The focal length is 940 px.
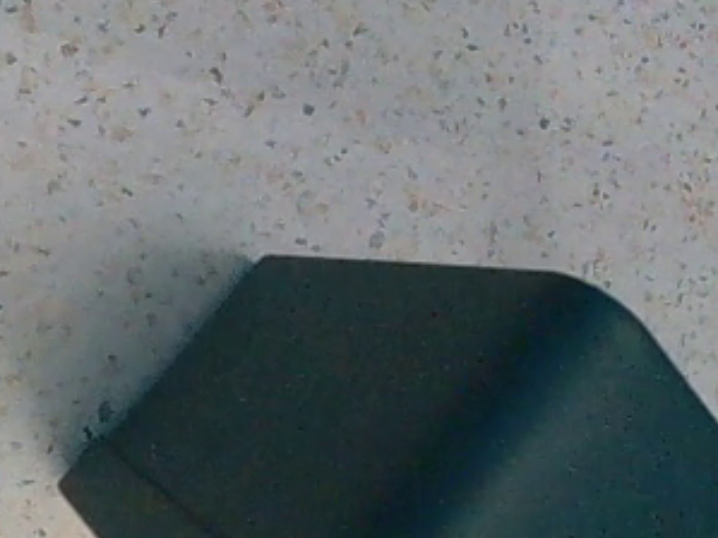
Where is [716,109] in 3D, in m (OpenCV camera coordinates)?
(0.111, -0.049, 0.310)

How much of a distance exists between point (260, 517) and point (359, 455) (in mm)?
20

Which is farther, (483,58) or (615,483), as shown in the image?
(483,58)

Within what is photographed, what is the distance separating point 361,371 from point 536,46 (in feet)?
0.490

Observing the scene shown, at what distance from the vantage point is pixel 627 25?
0.952 ft

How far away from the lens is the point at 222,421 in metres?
0.182

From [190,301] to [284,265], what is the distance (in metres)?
0.028

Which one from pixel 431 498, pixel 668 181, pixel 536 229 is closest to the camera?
pixel 431 498

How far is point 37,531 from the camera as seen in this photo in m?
0.217

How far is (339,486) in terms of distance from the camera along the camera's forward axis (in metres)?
0.138

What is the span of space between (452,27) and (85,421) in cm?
14.2

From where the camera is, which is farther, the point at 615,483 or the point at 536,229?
the point at 536,229

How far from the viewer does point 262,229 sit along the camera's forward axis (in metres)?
0.240

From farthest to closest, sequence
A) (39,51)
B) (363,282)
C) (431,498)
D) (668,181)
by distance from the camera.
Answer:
1. (668,181)
2. (39,51)
3. (363,282)
4. (431,498)

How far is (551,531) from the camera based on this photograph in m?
0.130

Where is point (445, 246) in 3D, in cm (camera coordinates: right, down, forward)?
(2.4, -0.6, 26.6)

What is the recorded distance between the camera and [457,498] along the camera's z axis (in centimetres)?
12.6

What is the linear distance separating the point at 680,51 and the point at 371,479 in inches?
8.45

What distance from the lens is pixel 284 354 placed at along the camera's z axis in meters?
0.184

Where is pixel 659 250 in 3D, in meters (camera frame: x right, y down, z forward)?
(0.093, -0.005, 0.303)

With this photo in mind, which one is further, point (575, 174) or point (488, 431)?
point (575, 174)

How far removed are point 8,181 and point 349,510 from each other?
0.124 meters

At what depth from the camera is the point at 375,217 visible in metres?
0.255
